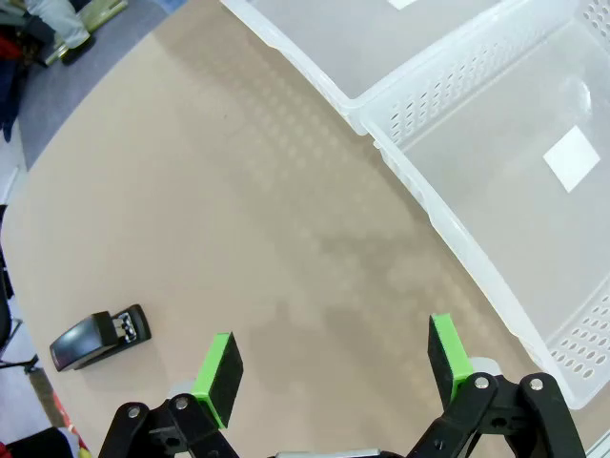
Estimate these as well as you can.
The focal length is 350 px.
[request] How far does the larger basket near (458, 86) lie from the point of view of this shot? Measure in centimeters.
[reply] Roughly 21.4 cm from the viewpoint.
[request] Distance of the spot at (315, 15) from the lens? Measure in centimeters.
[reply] About 26.9 cm from the camera.
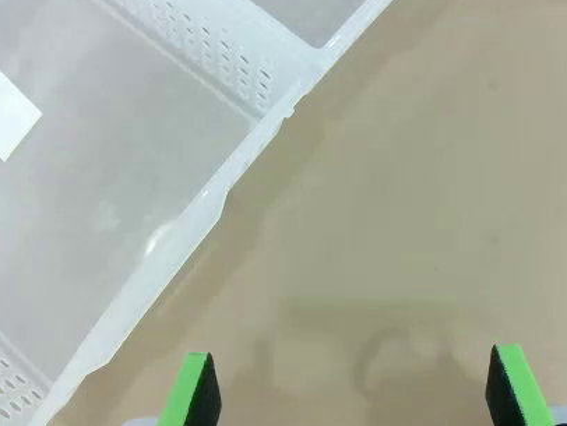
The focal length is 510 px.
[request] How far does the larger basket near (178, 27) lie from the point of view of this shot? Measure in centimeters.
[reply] Roughly 24.7 cm from the viewpoint.
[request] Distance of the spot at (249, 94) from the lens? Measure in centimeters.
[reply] About 25.3 cm from the camera.
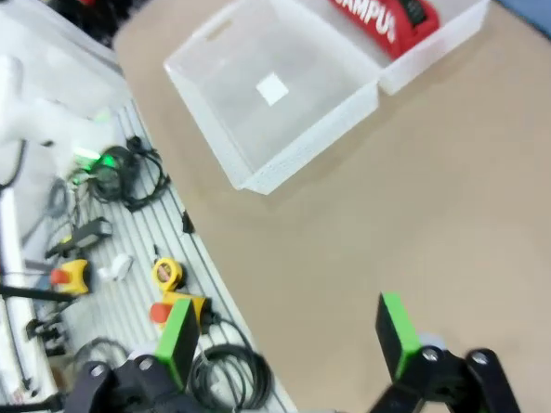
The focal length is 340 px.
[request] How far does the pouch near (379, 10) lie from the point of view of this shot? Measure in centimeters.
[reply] Roughly 39.4 cm from the viewpoint.
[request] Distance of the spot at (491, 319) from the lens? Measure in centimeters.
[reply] About 30.7 cm from the camera.
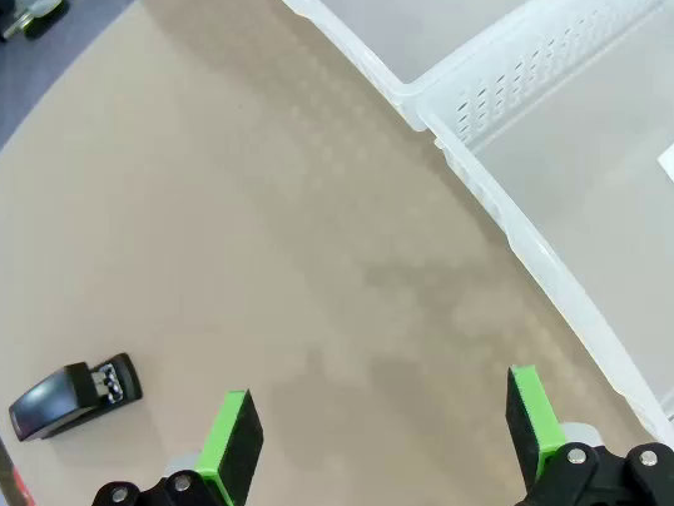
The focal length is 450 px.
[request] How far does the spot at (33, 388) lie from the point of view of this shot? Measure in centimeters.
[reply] Roughly 24.3 cm from the viewpoint.
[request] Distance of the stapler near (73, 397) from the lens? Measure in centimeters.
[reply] About 22.8 cm from the camera.
